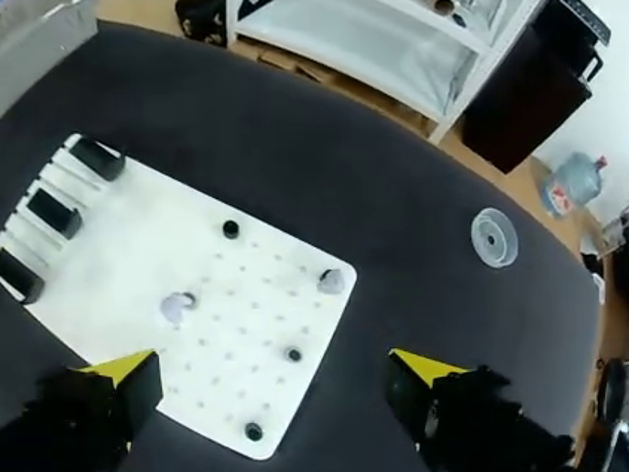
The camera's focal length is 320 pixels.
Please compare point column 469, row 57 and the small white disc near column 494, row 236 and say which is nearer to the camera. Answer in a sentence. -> The small white disc near column 494, row 236 sits closer.
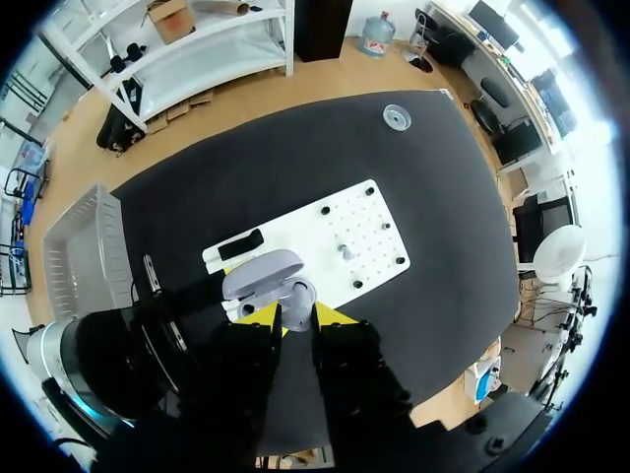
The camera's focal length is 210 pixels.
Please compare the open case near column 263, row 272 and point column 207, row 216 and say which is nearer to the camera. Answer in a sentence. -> The open case near column 263, row 272 sits closer.
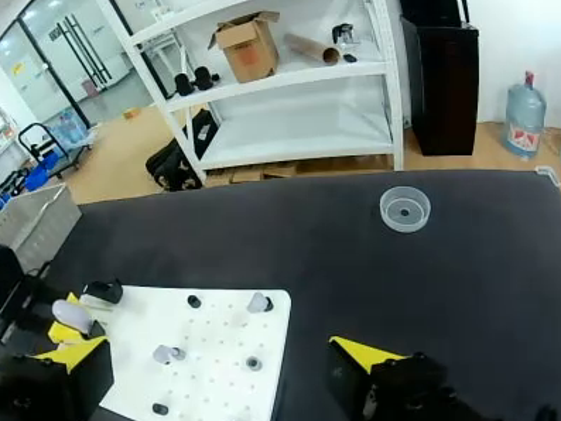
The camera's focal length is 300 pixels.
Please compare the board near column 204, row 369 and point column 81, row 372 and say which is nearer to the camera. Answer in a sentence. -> Point column 81, row 372 sits closer.
